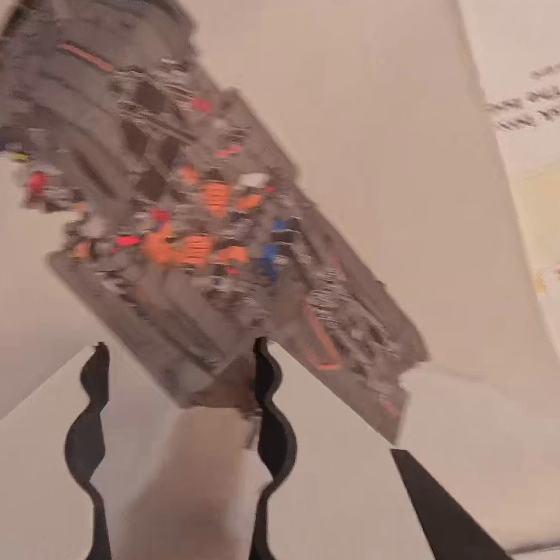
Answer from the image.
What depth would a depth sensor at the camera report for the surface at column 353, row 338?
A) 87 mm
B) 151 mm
B) 151 mm
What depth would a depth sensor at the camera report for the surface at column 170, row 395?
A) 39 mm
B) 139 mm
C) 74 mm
B) 139 mm
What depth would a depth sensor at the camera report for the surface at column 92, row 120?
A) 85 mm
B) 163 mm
B) 163 mm
